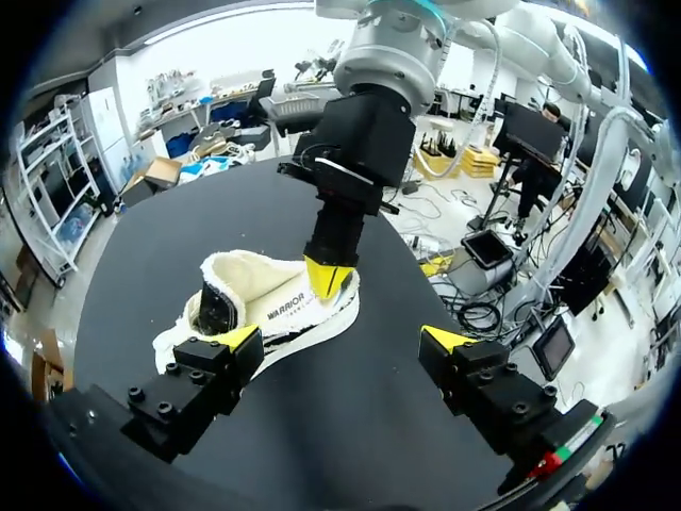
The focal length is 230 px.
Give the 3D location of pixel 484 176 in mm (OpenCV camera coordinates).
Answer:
(1698, -881, 2203)

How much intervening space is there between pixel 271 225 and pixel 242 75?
14.783 ft

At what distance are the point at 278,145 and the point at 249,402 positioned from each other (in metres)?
2.268

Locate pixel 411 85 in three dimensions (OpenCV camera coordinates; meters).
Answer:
(0.056, -0.133, 0.141)

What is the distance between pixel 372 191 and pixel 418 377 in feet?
0.659

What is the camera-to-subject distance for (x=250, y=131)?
3.962 feet

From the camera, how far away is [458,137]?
3327mm

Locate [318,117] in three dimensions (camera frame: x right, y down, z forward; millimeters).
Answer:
(-127, -697, 1038)

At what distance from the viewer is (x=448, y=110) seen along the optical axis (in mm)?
4197

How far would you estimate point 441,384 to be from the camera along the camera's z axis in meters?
0.074

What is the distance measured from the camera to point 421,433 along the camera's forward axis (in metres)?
0.163

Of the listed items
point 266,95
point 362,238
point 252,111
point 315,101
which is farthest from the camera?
point 252,111

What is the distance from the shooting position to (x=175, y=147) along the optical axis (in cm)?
278.8

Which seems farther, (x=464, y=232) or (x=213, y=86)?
(x=213, y=86)

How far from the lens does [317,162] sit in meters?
0.149

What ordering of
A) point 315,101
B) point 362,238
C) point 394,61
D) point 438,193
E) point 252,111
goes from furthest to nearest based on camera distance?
point 252,111 → point 438,193 → point 315,101 → point 362,238 → point 394,61

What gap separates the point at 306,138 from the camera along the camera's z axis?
0.609ft

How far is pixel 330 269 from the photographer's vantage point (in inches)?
7.59

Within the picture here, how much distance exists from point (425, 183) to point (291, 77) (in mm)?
3481

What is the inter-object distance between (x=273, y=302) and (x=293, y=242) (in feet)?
0.429

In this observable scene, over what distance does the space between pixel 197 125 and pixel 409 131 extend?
447.7 centimetres

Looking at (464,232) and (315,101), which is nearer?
(315,101)

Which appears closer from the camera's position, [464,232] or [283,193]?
[283,193]
